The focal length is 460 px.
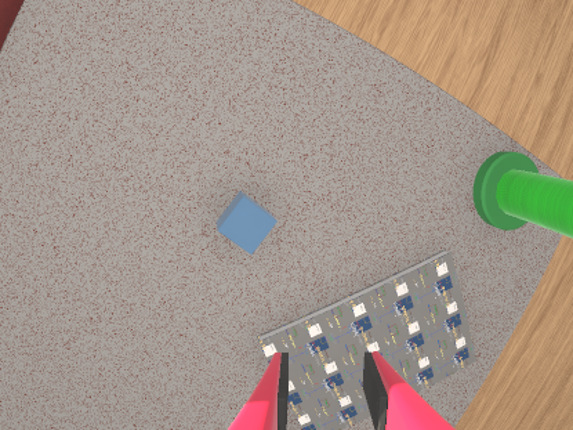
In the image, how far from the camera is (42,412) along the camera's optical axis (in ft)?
1.44

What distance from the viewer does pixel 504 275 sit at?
20.12 inches

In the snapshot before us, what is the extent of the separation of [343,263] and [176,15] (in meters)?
0.30

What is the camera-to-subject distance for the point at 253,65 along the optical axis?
414 millimetres

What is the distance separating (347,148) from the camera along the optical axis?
1.463 feet

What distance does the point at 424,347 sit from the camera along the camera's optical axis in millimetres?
493

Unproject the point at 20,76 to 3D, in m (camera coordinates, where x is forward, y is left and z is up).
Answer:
(0.375, 0.256, 0.134)

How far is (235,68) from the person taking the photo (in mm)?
412

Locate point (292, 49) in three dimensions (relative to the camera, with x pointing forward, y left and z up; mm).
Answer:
(418, -5, 159)

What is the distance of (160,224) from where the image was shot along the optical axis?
42.8cm

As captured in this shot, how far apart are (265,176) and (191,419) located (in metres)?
0.28

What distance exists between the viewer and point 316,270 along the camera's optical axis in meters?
0.47
